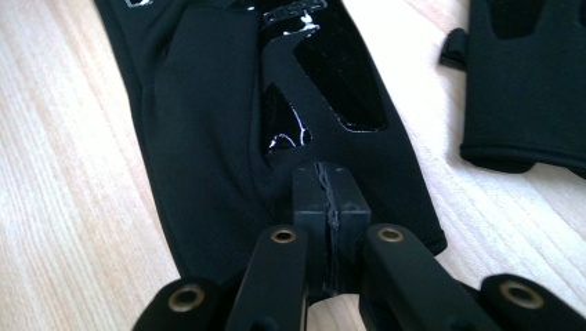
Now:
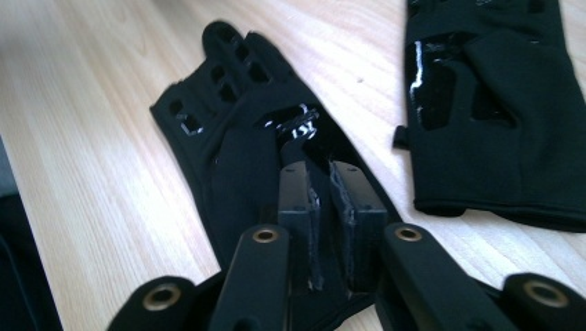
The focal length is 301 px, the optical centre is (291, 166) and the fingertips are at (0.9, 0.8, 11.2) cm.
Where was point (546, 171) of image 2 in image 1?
out of view
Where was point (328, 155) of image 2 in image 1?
[331, 67]
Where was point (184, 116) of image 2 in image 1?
out of view
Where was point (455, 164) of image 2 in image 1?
[536, 96]
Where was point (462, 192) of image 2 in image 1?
[539, 138]
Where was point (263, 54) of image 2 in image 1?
out of view
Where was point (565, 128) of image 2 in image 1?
out of view
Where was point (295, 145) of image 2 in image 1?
[285, 45]
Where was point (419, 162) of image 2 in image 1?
[478, 88]
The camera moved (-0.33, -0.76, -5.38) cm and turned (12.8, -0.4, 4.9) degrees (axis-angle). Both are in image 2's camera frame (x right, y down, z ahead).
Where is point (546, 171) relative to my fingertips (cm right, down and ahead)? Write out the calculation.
Match in image 1: out of view, so can't triangulate
Depth by eye ≈ 15.3 cm
Right of the camera = (x - centre x) · depth / focal length = (546 - 291) · 15.3 / 301 = 13.0 cm
Down from the camera = (y - centre y) · depth / focal length = (171 - 166) · 15.3 / 301 = 0.3 cm
From the fingertips = (right, down, depth) - fingertips = (13.0, 0.3, 15.3) - (0.9, 0.8, 11.2) = (12.1, -0.5, 4.1) cm
Between the fingers? no
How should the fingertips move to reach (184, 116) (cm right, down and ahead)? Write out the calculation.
Match in image 1: out of view, so can't triangulate
Depth by eye ≈ 19.1 cm
Right of the camera = (x - centre x) · depth / focal length = (184 - 291) · 19.1 / 301 = -6.8 cm
Down from the camera = (y - centre y) · depth / focal length = (116 - 166) · 19.1 / 301 = -3.2 cm
From the fingertips = (right, down, depth) - fingertips = (-6.8, -3.2, 19.1) - (0.9, 0.8, 11.2) = (-7.7, -4.0, 7.9) cm
Between the fingers? no
